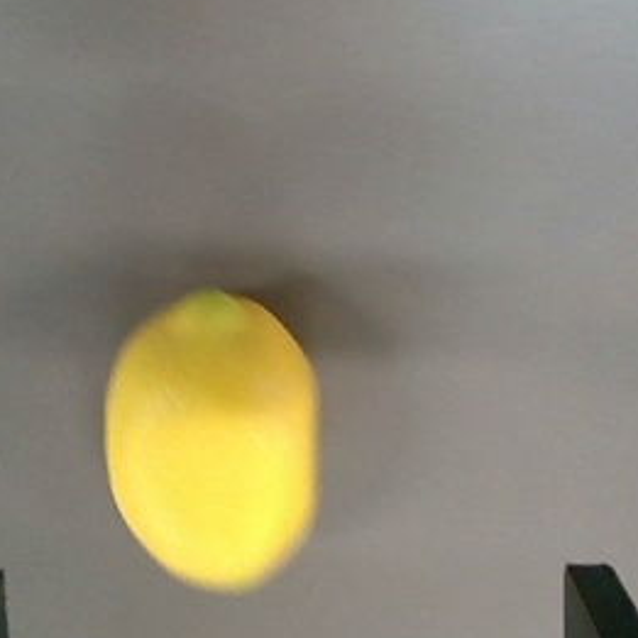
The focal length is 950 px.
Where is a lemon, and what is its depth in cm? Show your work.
Pixel: (211, 441)
Edge pixels: (212, 289), (212, 590)
Span in the image = 590 - 289 = 301 px
Physical span: about 8.6 cm
Depth = focal length * physical span / span in the image = 950 * 8.6 / 301 = 27.1 cm
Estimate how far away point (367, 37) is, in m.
0.273
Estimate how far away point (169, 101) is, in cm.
28.0
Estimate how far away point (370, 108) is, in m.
0.279
